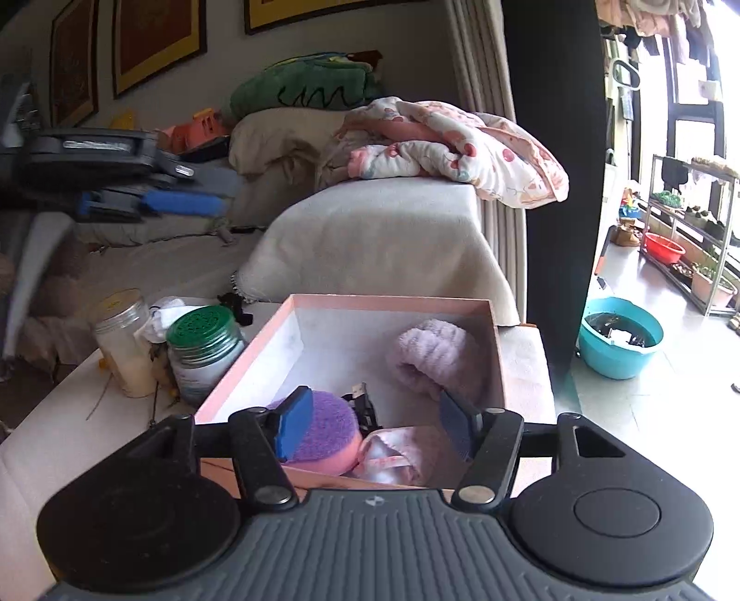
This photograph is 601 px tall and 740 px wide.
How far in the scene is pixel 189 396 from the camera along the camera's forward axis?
0.275 meters

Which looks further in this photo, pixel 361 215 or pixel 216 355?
pixel 361 215

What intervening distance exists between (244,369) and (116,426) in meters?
0.184

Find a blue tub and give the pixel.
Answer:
(619, 342)

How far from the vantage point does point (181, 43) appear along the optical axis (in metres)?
1.020

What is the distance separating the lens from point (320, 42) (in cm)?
96.2

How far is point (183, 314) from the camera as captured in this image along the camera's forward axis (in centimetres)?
30.9

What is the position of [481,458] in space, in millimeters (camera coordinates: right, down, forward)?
(24, 33, 69)

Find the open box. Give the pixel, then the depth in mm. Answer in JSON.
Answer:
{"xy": [494, 342], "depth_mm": 256}

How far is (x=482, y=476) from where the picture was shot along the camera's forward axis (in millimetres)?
62

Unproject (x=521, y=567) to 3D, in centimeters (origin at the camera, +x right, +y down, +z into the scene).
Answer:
(2.2, 3.8, 3.7)

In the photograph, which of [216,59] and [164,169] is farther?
[216,59]

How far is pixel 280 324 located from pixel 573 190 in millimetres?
834

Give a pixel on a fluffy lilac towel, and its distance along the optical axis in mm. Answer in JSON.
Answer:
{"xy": [434, 355], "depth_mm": 277}

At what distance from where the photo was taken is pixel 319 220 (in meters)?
0.398

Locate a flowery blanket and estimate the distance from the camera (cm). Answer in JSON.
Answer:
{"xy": [443, 143], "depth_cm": 48.3}

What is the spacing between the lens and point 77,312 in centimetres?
74.8

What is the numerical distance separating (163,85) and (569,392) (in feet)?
6.862

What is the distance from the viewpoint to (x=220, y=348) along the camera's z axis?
0.892ft

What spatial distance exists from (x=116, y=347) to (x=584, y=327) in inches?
48.03

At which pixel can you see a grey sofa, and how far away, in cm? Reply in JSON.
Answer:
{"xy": [383, 231], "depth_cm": 37.8}

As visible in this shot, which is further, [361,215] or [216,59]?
[216,59]

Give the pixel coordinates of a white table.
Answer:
(69,416)
